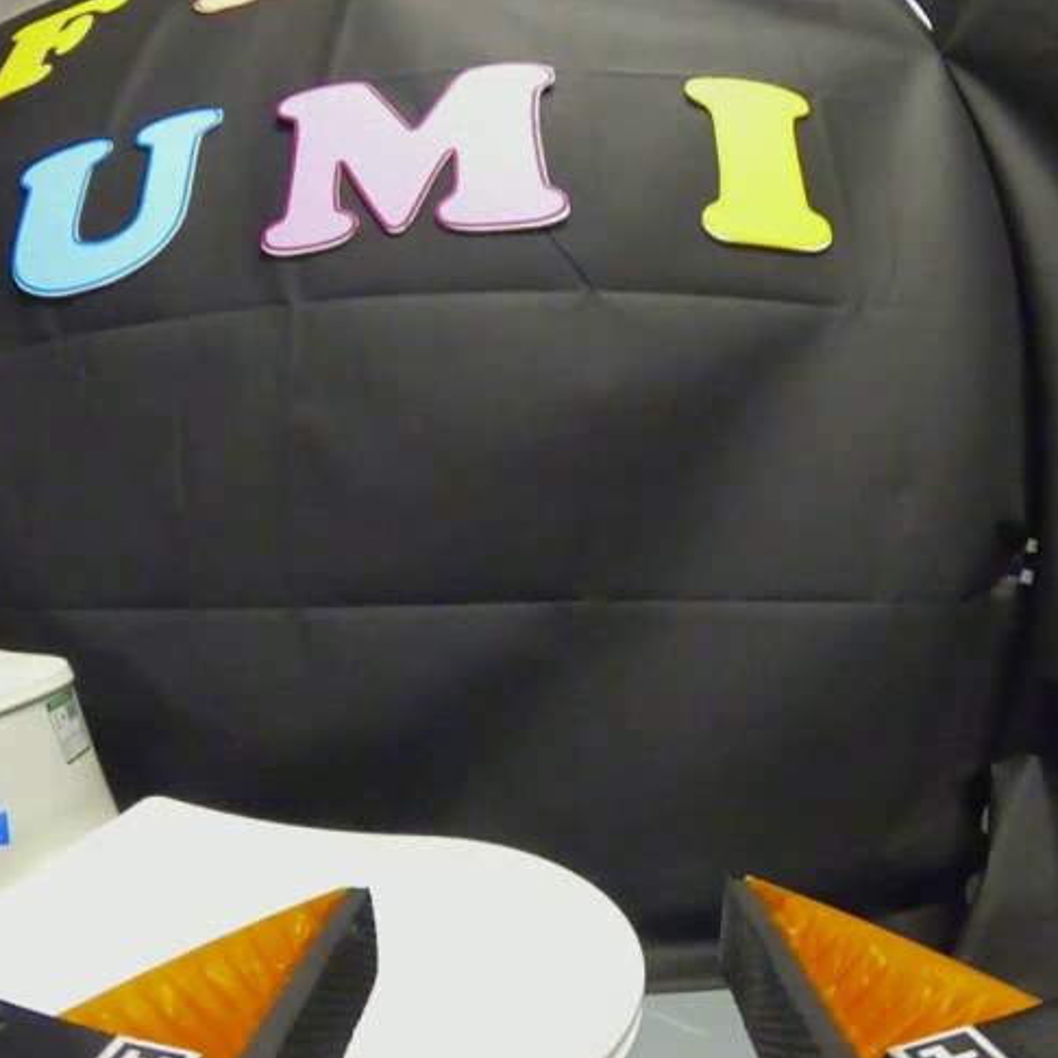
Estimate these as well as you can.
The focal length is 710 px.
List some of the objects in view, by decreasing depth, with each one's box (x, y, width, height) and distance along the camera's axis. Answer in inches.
- yellow letter I: [684, 76, 150, 177], 27.3 in
- blue letter U: [13, 107, 211, 191], 26.2 in

